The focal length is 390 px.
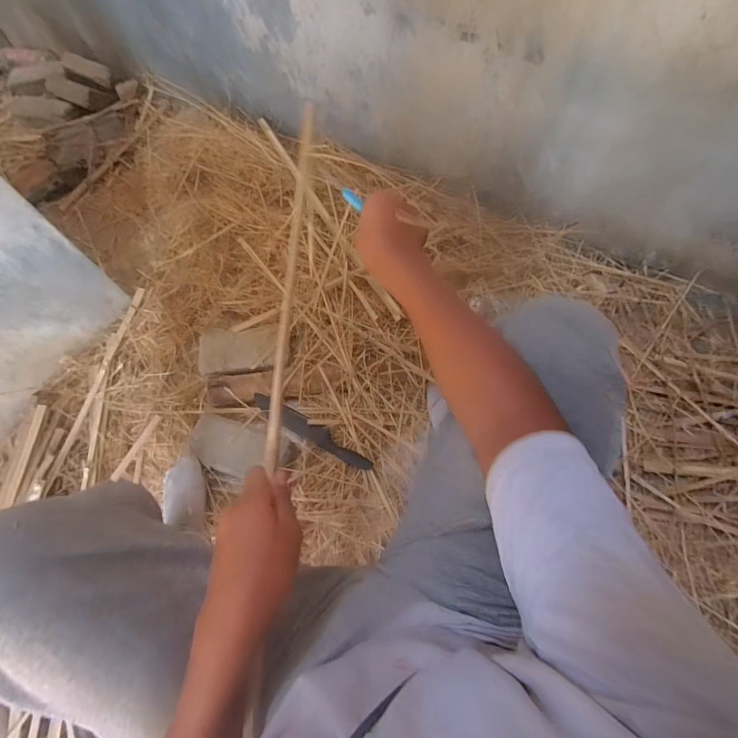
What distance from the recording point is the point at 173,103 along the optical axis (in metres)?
1.298

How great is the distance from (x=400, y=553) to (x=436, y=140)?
0.968 metres

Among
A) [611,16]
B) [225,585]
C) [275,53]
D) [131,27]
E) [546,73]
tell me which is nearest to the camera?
[225,585]

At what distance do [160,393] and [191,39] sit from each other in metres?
1.006

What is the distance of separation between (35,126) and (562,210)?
1.830 metres

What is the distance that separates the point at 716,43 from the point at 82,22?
1.729 m

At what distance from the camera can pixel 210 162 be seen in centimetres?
109.1

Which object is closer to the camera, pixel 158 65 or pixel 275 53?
pixel 275 53

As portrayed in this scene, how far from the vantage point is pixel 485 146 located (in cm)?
90.3

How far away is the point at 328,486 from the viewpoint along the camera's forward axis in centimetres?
77.4

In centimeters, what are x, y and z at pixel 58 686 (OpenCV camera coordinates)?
(-25.9, 26.6, 32.2)

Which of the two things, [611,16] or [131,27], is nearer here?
[611,16]

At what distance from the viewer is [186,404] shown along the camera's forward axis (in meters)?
0.866

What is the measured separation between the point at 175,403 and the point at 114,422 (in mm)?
143

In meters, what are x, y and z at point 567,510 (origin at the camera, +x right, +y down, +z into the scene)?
(0.120, 0.085, 0.232)

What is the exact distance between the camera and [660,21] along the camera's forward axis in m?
0.594

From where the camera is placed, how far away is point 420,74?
85.1 cm

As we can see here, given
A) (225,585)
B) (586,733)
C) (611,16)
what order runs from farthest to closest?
1. (611,16)
2. (225,585)
3. (586,733)

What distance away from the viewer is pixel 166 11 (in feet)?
3.440

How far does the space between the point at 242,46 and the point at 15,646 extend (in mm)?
1298

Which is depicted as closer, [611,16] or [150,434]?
[611,16]

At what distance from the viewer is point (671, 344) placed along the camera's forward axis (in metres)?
0.851

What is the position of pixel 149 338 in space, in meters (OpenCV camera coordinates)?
(-0.521, -0.073, 0.914)
